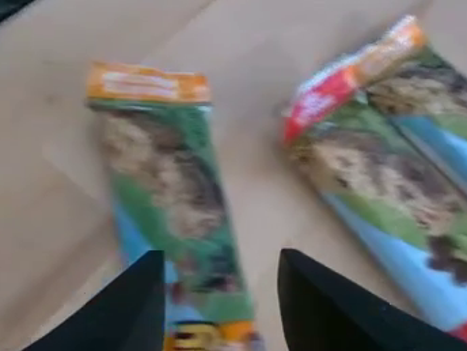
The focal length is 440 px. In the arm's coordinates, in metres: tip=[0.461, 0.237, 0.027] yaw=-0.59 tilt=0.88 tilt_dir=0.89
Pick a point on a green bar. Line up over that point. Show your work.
Green bar: at (175, 211)
Where the gripper would land: (213, 283)
Error right in the picture ≈ -0.011 m
Error up in the picture ≈ 0.020 m
Picture right, in the arm's axes = (cos(yaw), sin(yaw)) = (cos(-0.59), sin(-0.59)) = (0.831, -0.556)
Picture up, in the arm's axes = (-sin(yaw), cos(yaw)) = (0.556, 0.831)
Move = error right × picture right + error up × picture up = -0.011 × (0.831, -0.556) + 0.020 × (0.556, 0.831) = (0.002, 0.023) m
Goal = tip + move = (0.461, 0.237) + (0.002, 0.023) = (0.463, 0.260) m
Length of the move = √(0.002² + 0.023²) = 0.023 m
Lined up before moving (within 0.02 m)? 0.023 ≥ 0.02, so no
